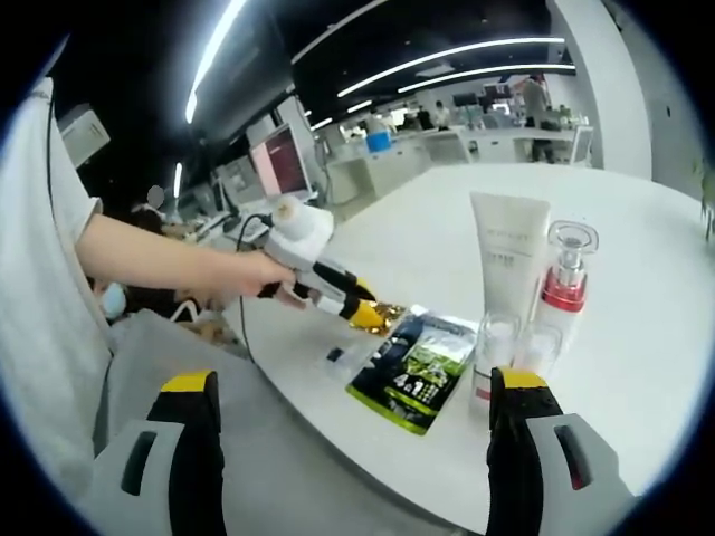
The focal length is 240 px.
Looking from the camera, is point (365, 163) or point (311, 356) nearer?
point (311, 356)

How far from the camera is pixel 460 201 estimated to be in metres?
0.625

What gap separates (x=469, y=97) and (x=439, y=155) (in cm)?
304.3

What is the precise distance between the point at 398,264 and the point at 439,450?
13.78 inches

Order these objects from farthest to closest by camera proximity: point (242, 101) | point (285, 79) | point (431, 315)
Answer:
point (242, 101), point (285, 79), point (431, 315)

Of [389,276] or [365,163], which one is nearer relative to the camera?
[389,276]

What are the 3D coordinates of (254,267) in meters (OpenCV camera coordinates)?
(-0.120, -0.002, 0.270)

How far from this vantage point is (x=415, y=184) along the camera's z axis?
93.2cm

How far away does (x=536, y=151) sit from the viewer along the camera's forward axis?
2086 millimetres

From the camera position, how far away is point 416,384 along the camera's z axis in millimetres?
233

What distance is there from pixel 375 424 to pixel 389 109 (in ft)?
17.141

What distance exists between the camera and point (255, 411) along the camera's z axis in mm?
266

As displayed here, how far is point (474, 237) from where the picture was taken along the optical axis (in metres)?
0.445

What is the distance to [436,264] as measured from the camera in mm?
416

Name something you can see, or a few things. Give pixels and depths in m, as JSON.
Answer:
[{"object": "white tube", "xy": [508, 262], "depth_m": 0.142}, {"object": "monitor", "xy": [279, 165], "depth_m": 0.717}]

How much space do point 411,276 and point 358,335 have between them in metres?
0.150

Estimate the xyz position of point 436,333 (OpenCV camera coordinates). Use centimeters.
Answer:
(10.6, 8.2, 28.5)

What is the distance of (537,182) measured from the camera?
57.1cm
